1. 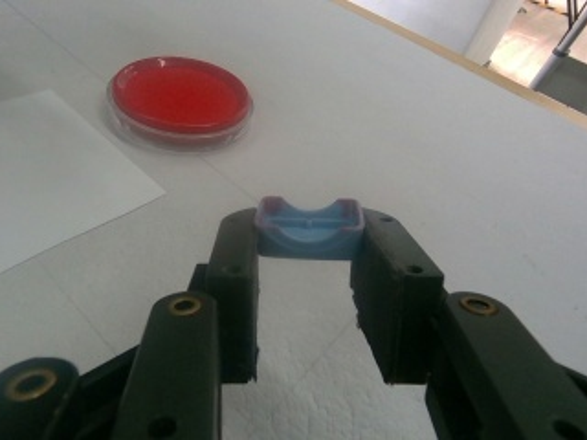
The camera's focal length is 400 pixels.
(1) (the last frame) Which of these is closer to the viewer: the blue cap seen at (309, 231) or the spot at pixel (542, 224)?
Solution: blue cap seen at (309, 231)
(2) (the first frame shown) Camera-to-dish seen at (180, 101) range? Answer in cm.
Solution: 21.5
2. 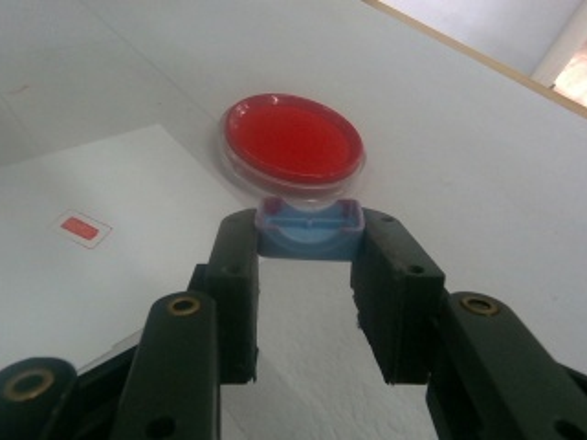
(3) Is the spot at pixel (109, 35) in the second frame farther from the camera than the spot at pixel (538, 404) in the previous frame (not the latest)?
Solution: yes
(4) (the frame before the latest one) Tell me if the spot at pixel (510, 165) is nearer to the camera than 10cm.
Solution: no
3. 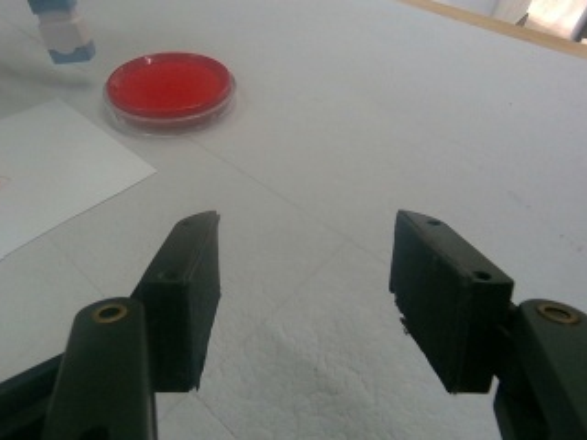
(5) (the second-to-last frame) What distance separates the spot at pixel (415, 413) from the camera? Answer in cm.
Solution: 13.8
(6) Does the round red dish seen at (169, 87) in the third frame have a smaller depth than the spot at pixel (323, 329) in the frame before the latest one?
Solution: no
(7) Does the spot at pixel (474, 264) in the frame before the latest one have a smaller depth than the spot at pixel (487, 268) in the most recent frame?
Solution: no
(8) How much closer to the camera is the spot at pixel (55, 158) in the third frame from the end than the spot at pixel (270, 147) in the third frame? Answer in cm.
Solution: 4.5
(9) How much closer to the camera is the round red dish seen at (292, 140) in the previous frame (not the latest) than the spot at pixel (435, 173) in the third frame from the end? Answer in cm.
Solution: 3.6
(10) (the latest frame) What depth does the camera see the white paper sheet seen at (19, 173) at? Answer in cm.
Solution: 19.6
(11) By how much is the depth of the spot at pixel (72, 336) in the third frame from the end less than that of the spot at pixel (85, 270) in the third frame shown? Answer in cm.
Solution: 3.2
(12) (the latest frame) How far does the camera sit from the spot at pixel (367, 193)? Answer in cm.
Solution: 20.5
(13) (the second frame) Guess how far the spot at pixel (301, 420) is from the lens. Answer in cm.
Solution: 12.8
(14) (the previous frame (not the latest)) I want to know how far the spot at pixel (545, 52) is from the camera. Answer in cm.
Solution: 141.7
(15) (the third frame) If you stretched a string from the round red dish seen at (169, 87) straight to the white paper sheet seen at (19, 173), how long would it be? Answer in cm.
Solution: 9.8
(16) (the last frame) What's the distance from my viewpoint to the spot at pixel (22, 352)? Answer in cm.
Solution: 13.4
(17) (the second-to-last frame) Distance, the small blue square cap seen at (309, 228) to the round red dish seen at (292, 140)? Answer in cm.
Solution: 13.6
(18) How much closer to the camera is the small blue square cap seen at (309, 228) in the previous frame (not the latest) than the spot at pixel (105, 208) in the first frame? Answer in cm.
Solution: 8.4
